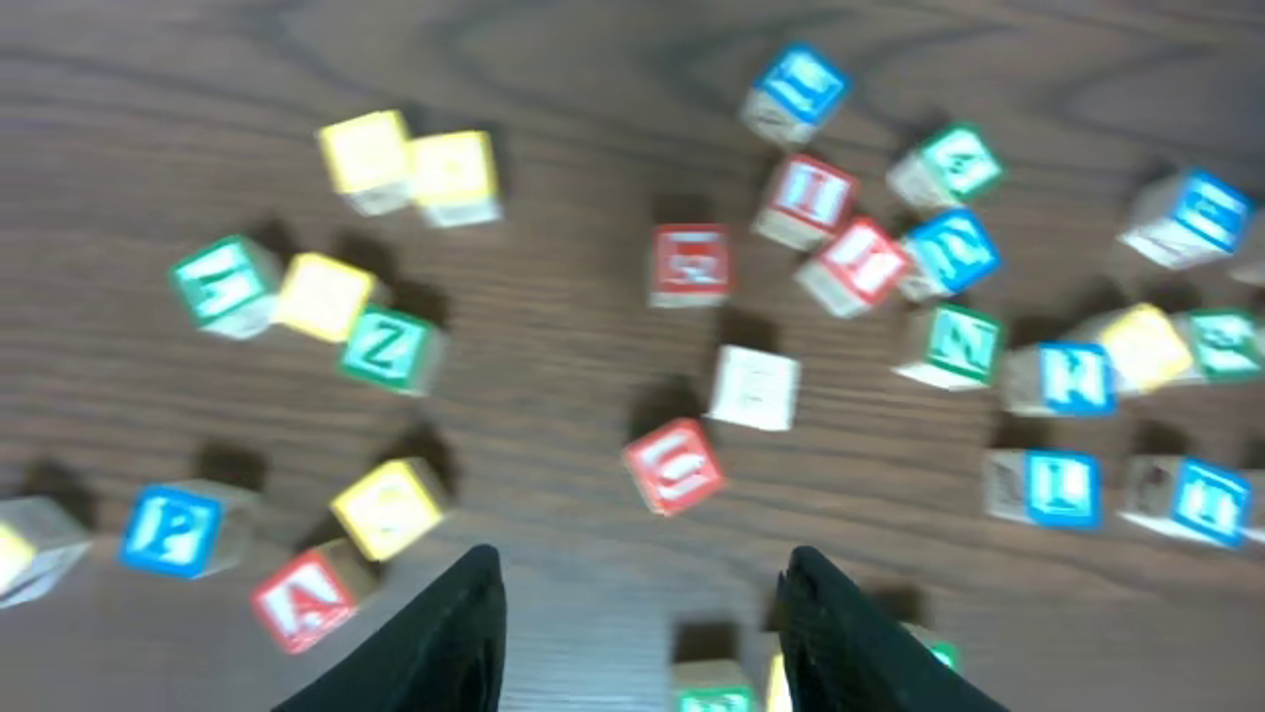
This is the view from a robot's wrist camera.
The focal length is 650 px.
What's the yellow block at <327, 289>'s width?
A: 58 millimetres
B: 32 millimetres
B

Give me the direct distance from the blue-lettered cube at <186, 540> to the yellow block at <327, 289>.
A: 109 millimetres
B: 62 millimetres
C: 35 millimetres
A

